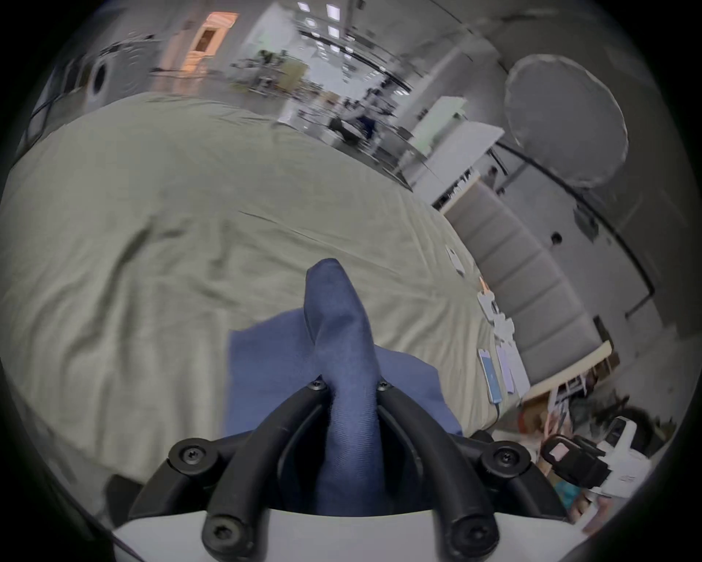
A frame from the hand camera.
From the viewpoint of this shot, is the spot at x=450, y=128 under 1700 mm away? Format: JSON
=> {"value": false}
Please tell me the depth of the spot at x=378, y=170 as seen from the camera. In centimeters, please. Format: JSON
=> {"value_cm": 326.7}
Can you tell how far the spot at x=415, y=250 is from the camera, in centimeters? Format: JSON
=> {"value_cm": 59.6}
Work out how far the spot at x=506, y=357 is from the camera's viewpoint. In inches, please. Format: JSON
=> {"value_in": 21.4}
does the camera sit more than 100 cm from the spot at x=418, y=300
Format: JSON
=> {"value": false}
